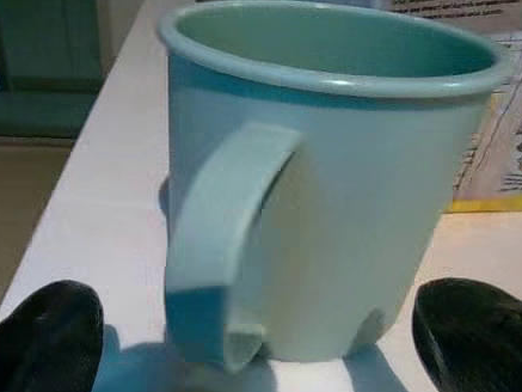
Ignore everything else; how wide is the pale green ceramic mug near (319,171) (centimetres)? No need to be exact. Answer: roughly 7 cm
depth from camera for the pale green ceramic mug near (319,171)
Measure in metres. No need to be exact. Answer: I'd estimate 0.10 m.
